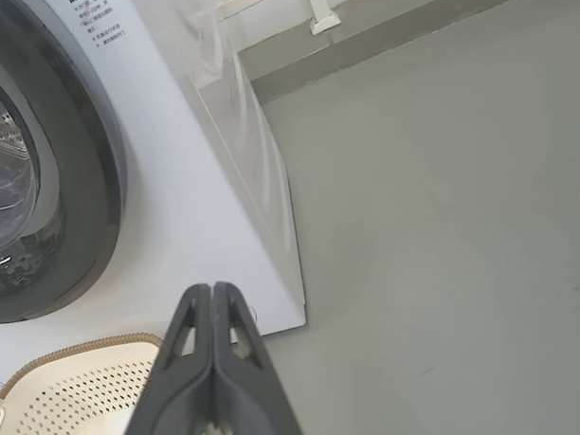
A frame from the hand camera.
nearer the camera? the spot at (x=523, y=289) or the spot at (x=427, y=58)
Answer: The spot at (x=523, y=289), by the look of it.
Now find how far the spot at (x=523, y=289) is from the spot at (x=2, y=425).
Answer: ~66.5 cm
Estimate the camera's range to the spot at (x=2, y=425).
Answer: It's 54.4 cm away.
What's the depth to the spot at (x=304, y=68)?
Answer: I'd say 113.2 cm.
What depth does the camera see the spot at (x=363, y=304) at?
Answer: It's about 64.5 cm away.
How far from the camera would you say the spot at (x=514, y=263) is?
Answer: I'd say 61.7 cm.
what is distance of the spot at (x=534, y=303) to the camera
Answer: That's 57.0 cm.
